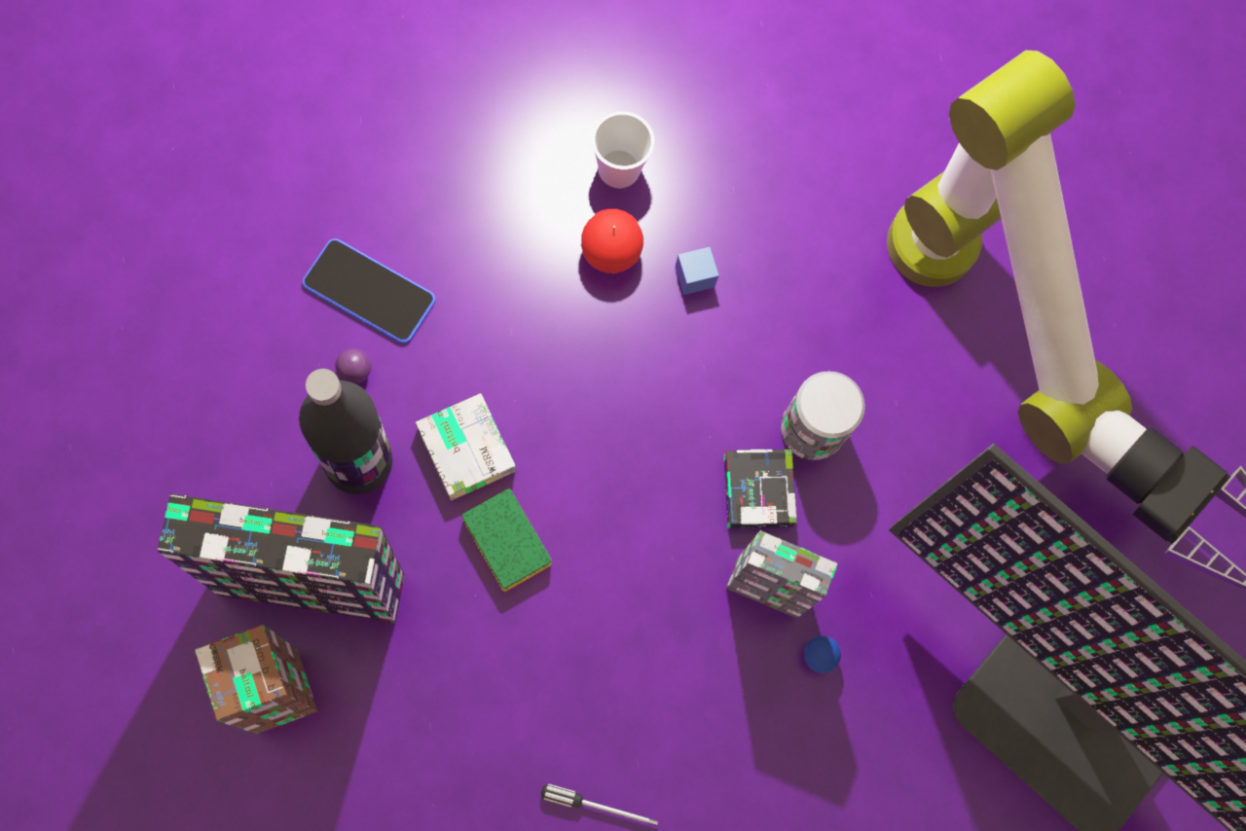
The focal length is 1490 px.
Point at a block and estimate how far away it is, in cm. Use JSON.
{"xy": [696, 270], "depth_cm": 169.8}
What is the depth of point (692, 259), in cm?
170.1
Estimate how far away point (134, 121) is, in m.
1.745
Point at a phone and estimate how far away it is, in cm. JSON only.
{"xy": [369, 291], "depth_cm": 170.0}
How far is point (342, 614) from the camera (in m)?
1.606
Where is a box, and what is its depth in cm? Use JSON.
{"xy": [759, 488], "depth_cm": 164.9}
